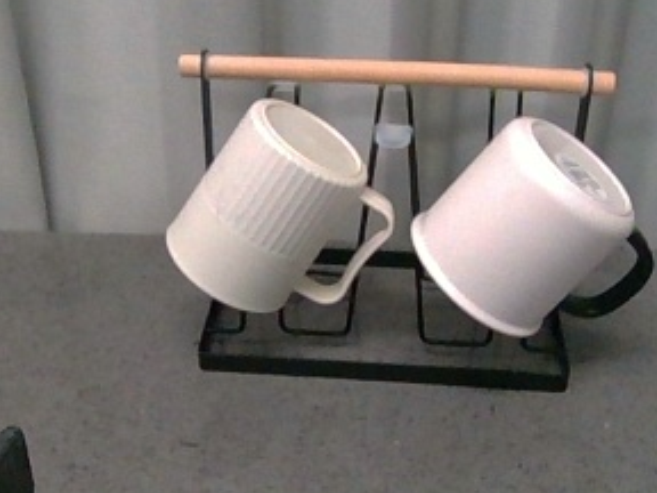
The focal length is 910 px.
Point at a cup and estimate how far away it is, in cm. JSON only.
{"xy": [288, 174], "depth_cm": 47.6}
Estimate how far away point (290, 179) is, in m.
0.476
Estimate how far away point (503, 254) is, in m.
0.473
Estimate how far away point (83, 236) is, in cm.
70.3
